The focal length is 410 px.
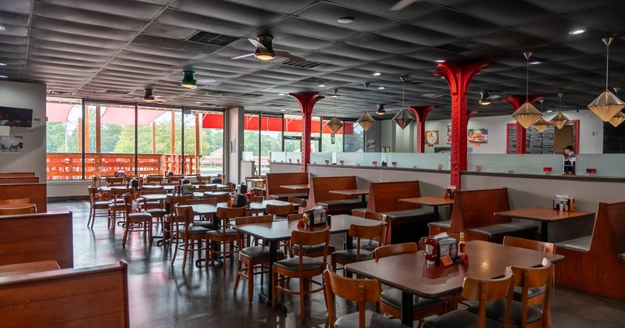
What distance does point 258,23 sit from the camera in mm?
5578

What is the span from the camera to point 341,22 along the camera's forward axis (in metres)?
5.46

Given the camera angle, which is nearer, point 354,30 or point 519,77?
point 354,30

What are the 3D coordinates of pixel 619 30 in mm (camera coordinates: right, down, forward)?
(4266, -1853, 5766)

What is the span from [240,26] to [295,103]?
8.36m

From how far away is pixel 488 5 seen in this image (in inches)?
189

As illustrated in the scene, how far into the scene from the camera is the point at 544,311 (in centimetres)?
286

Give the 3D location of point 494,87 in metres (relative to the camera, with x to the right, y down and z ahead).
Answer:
(4.66, -1.95, 10.59)

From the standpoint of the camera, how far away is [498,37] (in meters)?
6.07

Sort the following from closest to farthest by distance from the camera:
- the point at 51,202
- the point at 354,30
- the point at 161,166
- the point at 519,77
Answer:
the point at 354,30
the point at 519,77
the point at 51,202
the point at 161,166

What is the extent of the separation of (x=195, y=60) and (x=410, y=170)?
4664 millimetres

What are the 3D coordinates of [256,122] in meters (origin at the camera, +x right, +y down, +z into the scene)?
(-2.29, -1.71, 17.00)

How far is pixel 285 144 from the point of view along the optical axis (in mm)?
17938

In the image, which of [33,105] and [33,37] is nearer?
[33,37]

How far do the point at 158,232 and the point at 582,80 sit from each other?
10017 mm

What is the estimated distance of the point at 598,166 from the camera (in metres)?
6.56

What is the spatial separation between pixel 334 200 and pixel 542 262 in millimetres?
6019

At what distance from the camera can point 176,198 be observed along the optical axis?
6.36 meters

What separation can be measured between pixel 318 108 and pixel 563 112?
29.8 ft

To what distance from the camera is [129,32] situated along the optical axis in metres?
5.96

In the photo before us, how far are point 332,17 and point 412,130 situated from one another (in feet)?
48.4

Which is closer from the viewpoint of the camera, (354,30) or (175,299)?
(175,299)

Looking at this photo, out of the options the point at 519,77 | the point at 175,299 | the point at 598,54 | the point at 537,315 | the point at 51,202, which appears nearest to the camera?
the point at 537,315
